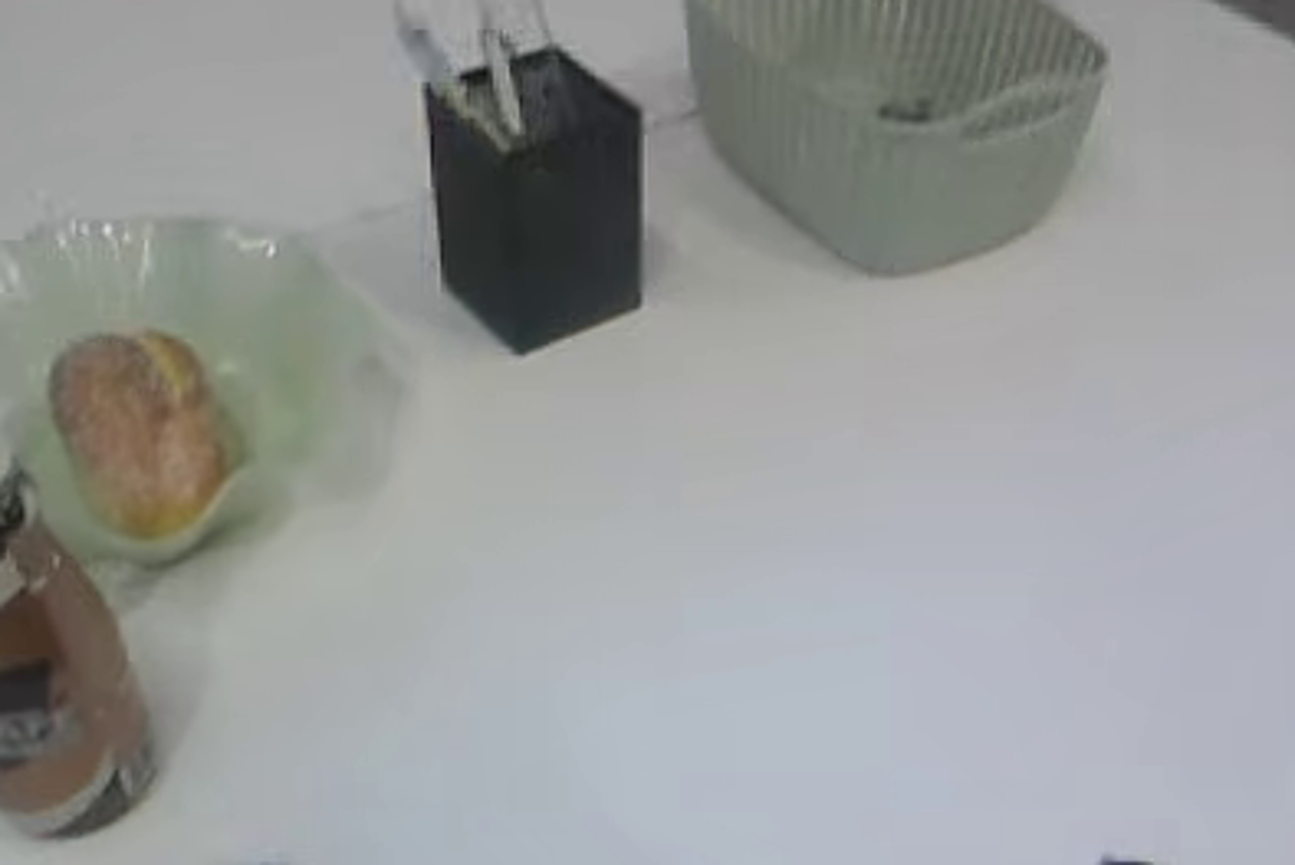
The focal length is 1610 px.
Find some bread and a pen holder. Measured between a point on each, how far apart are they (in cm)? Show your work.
Bread: pixel (133, 402), depth: about 63.1 cm
Pen holder: pixel (540, 205), depth: about 70.8 cm
Gap in the image plane: about 18.0 cm
Depth gap = 70.8 - 63.1 = 7.7 cm
Total distance = sqrt(gap in the image plane^2 + depth gap^2) = sqrt(18.0^2 + 7.7^2) = 19.6 cm
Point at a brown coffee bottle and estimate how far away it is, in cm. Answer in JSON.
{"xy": [31, 659], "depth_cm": 49.8}
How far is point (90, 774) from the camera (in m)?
0.54
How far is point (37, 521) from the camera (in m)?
0.49
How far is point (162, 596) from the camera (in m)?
0.64
